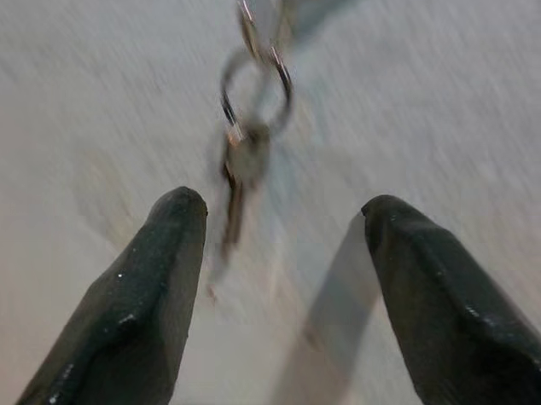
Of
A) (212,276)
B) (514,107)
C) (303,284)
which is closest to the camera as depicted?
(514,107)

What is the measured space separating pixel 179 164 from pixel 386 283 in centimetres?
8.9

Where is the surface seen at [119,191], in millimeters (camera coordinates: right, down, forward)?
(-72, -5, 162)

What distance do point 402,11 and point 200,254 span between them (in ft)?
0.28

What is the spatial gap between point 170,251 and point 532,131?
8.6 cm

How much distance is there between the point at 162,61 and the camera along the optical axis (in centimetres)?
12.6

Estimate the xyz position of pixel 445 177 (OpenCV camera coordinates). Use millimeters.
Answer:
(47, -7, 92)

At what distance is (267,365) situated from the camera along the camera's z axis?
14.8cm

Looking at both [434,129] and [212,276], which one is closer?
[434,129]

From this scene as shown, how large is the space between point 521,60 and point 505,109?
0.01m

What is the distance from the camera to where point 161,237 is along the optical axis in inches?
2.84

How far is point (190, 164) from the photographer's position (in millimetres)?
133

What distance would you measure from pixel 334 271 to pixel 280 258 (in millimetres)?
22

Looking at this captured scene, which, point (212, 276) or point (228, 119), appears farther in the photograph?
point (212, 276)

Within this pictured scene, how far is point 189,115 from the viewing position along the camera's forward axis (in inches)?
4.97

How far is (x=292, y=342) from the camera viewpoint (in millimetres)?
138

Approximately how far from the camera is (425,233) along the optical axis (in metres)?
0.08

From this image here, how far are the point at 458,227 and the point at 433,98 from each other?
35 mm

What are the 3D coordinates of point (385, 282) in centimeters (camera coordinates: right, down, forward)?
(3.0, 2.1, 8.9)

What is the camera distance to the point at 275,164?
118 mm

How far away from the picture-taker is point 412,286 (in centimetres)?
7.2

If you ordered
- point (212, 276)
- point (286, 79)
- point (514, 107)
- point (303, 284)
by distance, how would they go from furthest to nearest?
point (212, 276) → point (303, 284) → point (286, 79) → point (514, 107)

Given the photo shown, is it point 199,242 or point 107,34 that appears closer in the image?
point 199,242
